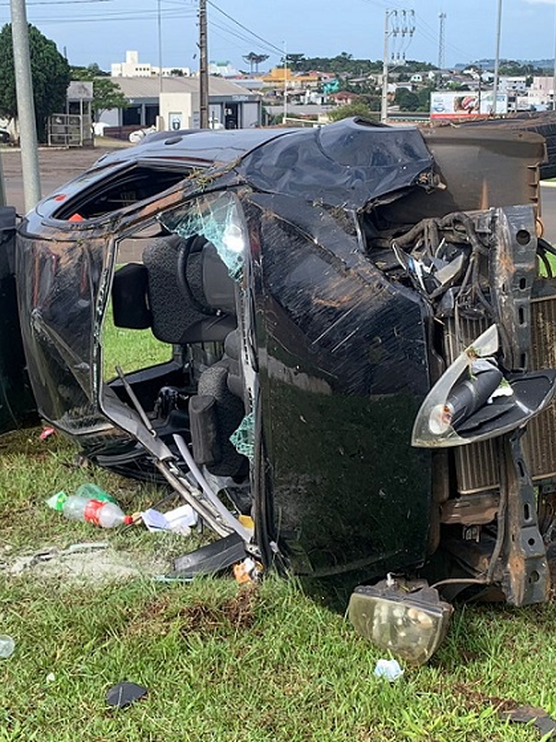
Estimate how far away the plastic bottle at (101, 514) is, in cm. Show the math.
Edges: (62, 505), (132, 521)
Actual size ≈ 31.9 cm
Size in pixels = sqrt((132 - 62)^2 + (521 - 505)^2) = 72 px
Focal length ≈ 1070 px
Distance = focal length * actual size / size in pixels = 1070 * 31.9 / 72 = 474.1 cm
